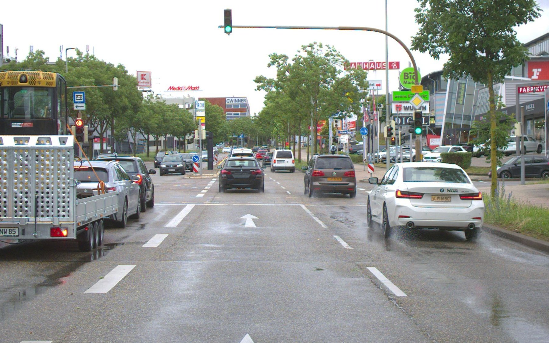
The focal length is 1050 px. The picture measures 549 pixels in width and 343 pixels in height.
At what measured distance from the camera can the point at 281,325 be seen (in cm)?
956

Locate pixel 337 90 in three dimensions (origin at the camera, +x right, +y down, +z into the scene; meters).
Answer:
(4.81, -6.14, 79.83)

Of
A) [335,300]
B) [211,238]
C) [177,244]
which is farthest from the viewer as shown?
[211,238]

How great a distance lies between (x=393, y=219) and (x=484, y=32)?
8.04m

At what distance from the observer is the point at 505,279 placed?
13.4m

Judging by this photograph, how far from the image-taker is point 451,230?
61.3 ft

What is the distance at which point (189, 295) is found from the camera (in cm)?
1164

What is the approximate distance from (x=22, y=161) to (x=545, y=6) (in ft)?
49.9

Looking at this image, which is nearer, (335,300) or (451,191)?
(335,300)

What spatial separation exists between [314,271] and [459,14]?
12.3m

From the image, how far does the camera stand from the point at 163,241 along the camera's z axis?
744 inches

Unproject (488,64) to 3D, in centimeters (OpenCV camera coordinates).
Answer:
(511, -254, 2513)

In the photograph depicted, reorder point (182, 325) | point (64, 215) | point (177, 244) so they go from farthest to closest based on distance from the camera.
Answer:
point (177, 244)
point (64, 215)
point (182, 325)

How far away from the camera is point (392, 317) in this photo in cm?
1017

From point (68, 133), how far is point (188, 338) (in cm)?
858

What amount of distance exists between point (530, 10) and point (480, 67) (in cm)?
183

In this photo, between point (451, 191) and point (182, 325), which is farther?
point (451, 191)

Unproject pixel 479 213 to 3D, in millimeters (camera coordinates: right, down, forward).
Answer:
(3629, 736, 18620)

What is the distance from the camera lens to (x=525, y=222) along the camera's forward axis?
70.1ft

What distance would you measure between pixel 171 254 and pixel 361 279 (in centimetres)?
414

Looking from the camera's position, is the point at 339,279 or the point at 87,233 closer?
the point at 339,279

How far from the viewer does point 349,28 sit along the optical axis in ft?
120

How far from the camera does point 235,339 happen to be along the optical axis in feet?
29.3
